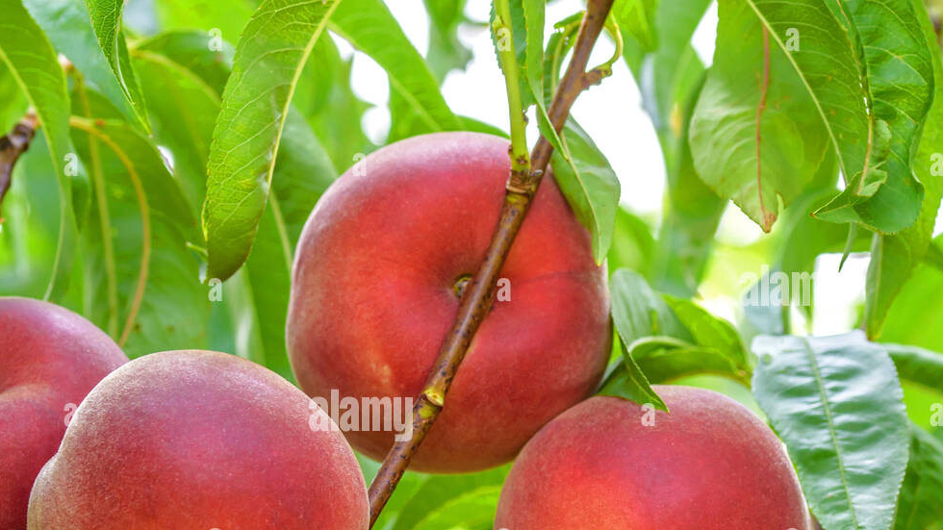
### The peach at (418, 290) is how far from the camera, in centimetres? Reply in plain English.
That's 40.0 cm.

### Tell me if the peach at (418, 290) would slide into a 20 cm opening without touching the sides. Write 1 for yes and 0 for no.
1

